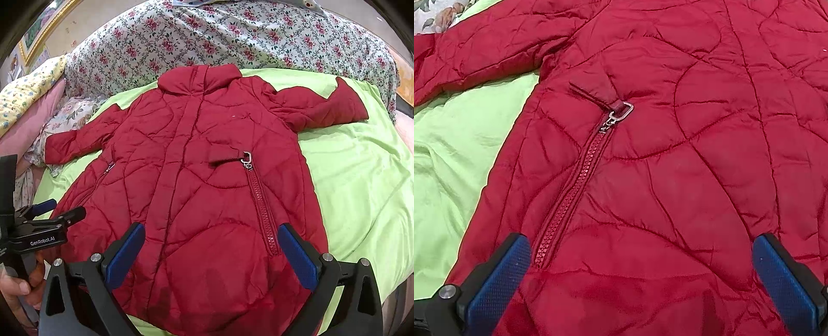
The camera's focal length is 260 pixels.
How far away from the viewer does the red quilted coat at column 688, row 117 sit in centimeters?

22.7 cm

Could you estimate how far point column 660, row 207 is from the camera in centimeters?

19.4 cm

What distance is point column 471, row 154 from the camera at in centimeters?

26.9 cm

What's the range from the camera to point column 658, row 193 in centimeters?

19.9 cm

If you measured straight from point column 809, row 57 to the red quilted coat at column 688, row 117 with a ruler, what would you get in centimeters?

20.8 cm

